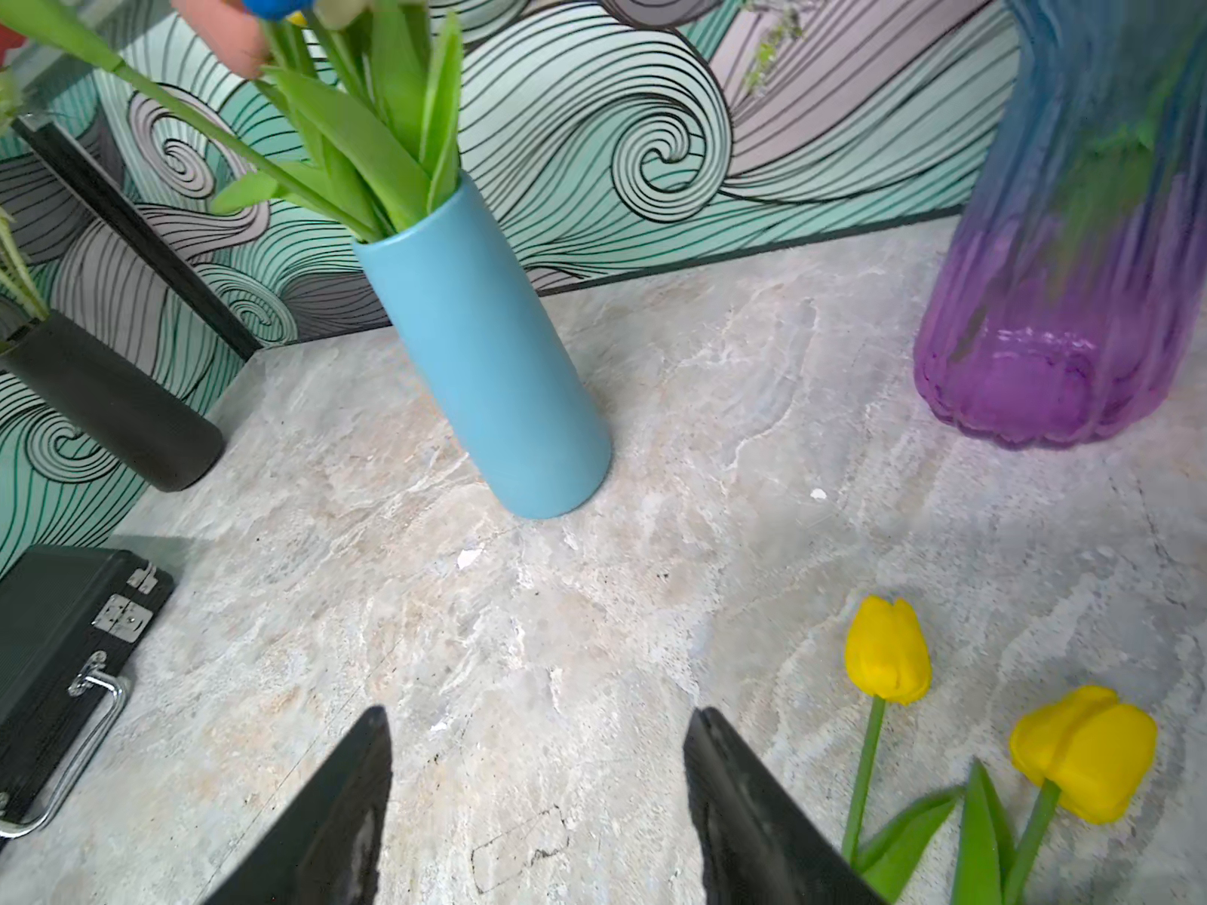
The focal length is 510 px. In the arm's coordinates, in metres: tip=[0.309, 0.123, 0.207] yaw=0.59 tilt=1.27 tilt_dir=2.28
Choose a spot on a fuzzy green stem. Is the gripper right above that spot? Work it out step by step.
Fuzzy green stem: pixel (877, 702)
Where the gripper would land: (703, 884)
Error right in the picture: about 0.094 m
Error up in the picture: about 0.056 m
Picture right, in the arm's axes = (cos(yaw), sin(yaw)) = (cos(0.59), sin(0.59)) = (0.831, 0.556)
Picture up, in the arm's axes = (-sin(yaw), cos(yaw)) = (-0.556, 0.831)
Move = error right * picture right + error up * picture up = 0.094 * (0.831, 0.556) + 0.056 * (-0.556, 0.831) = (0.047, 0.099) m
New position = tip + move = (0.309, 0.123) + (0.047, 0.099) = (0.356, 0.222) m
Length of the move = sqrt(0.047^2 + 0.099^2) = 0.110 m
Lined up (within 0.02 m)? 0.110 >= 0.02, so no
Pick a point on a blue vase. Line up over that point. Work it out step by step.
Blue vase: pixel (445, 274)
Where the gripper would land: (703, 884)
Error right in the picture: about -0.051 m
Error up in the picture: about 0.211 m
Picture right, in the arm's axes = (cos(yaw), sin(yaw)) = (cos(0.59), sin(0.59)) = (0.831, 0.556)
Picture up, in the arm's axes = (-sin(yaw), cos(yaw)) = (-0.556, 0.831)
Move = error right * picture right + error up * picture up = -0.051 * (0.831, 0.556) + 0.211 * (-0.556, 0.831) = (-0.160, 0.147) m
New position = tip + move = (0.309, 0.123) + (-0.160, 0.147) = (0.149, 0.270) m
Length of the move = sqrt((-0.160)^2 + 0.147^2) = 0.217 m
Lined up to begin with (within 0.02 m)? 0.217 >= 0.02, so no
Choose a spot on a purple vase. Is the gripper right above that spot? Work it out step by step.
Purple vase: pixel (1069, 287)
Where the gripper would land: (703, 884)
Error right in the picture: about 0.218 m
Error up in the picture: about 0.177 m
Picture right, in the arm's axes = (cos(yaw), sin(yaw)) = (cos(0.59), sin(0.59)) = (0.831, 0.556)
Picture up, in the arm's axes = (-sin(yaw), cos(yaw)) = (-0.556, 0.831)
Move = error right * picture right + error up * picture up = 0.218 * (0.831, 0.556) + 0.177 * (-0.556, 0.831) = (0.083, 0.268) m
New position = tip + move = (0.309, 0.123) + (0.083, 0.268) = (0.392, 0.391) m
Length of the move = sqrt(0.083^2 + 0.268^2) = 0.281 m
Lined up (within 0.02 m)? 0.281 >= 0.02, so no
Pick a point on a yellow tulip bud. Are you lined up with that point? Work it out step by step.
Yellow tulip bud: pixel (888, 658)
Where the gripper would land: (703, 884)
Error right in the picture: about 0.104 m
Error up in the picture: about 0.069 m
Picture right, in the arm's axes = (cos(yaw), sin(yaw)) = (cos(0.59), sin(0.59)) = (0.831, 0.556)
Picture up, in the arm's axes = (-sin(yaw), cos(yaw)) = (-0.556, 0.831)
Move = error right * picture right + error up * picture up = 0.104 * (0.831, 0.556) + 0.069 * (-0.556, 0.831) = (0.048, 0.115) m
New position = tip + move = (0.309, 0.123) + (0.048, 0.115) = (0.357, 0.238) m
Length of the move = sqrt(0.048^2 + 0.115^2) = 0.125 m
Lined up (within 0.02 m)? 0.125 >= 0.02, so no
